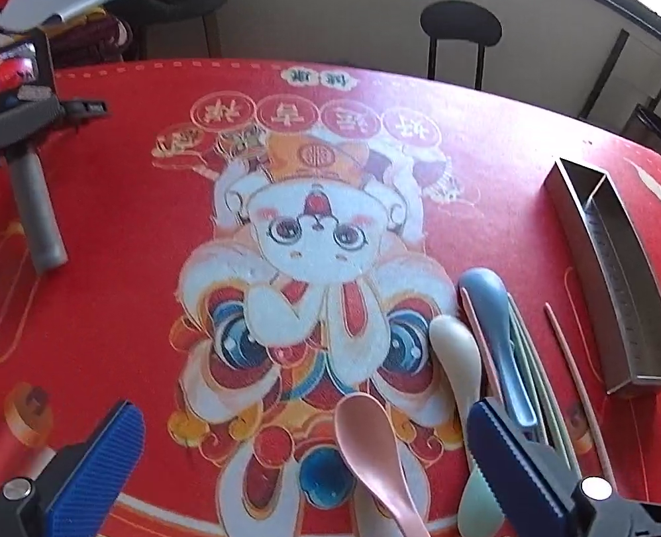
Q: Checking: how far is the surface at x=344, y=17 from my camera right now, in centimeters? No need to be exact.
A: Approx. 108 cm.
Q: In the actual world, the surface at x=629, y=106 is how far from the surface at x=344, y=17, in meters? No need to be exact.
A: Approx. 1.23 m.
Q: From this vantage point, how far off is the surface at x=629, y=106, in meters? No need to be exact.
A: Approx. 1.28 m.
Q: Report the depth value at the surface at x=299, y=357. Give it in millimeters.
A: Approx. 274 mm.
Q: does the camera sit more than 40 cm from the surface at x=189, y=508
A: No.
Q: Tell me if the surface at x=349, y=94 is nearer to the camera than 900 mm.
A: Yes.
